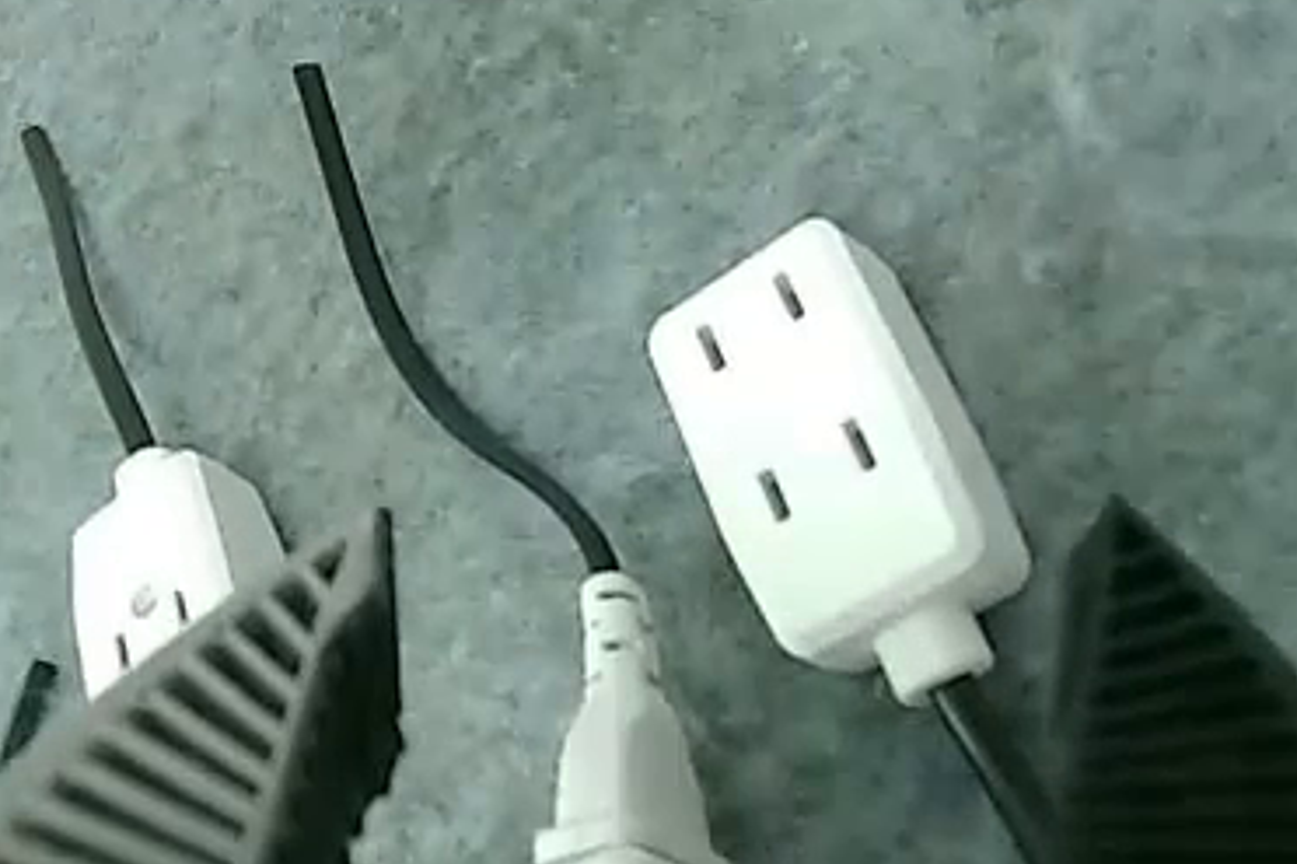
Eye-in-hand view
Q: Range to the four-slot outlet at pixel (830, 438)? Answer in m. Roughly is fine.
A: 0.18m
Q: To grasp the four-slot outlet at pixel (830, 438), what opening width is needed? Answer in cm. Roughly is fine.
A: 3cm
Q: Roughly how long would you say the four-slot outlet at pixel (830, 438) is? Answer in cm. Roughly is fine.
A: 6cm
